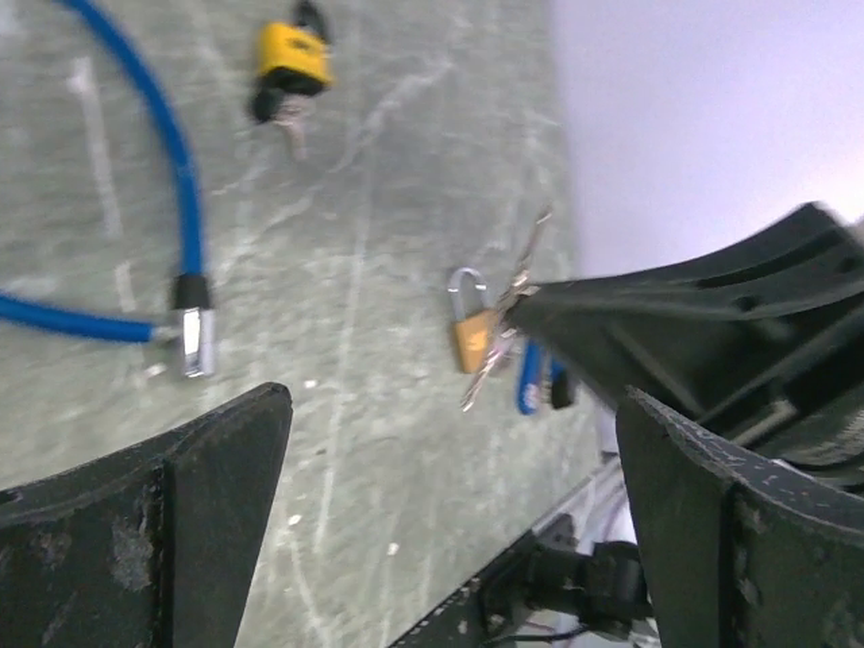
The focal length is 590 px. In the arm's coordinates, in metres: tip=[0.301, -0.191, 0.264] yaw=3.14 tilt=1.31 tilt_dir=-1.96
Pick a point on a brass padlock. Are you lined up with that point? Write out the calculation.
Brass padlock: at (470, 320)
Spot straight below the gripper: (55, 419)
Error right in the image ≈ 0.333 m
Error up in the image ≈ 0.115 m
Image right, in the arm's axes = (cos(yaw), sin(yaw)) = (cos(3.14), sin(3.14)) = (-1.000, 0.002)
Image up, in the arm's axes = (-sin(yaw), cos(yaw)) = (-0.002, -1.000)
Move = error right × image right + error up × image up = 0.333 × (-1.000, 0.002) + 0.115 × (-0.002, -1.000) = (-0.333, -0.114) m
New position = tip + move = (0.301, -0.191) + (-0.333, -0.114) = (-0.032, -0.305) m
Length of the move = √((-0.333)² + (-0.114)²) = 0.352 m
Lined up (within 0.02 m)? 0.352 ≥ 0.02, so no
